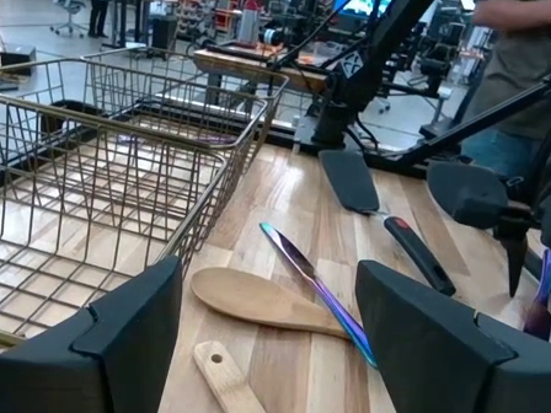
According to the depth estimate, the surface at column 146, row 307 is 73 millimetres from the camera.
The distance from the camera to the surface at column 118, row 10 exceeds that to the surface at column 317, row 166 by 3036 millimetres.
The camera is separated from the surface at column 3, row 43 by 3351 millimetres.
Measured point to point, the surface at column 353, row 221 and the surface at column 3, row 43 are 4065 millimetres apart.
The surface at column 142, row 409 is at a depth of 70 millimetres.
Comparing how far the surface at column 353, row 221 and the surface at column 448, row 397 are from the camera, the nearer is the surface at column 448, row 397.
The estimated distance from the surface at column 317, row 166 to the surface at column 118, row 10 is 3887 millimetres.
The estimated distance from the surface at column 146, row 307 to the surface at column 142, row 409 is 19 millimetres.
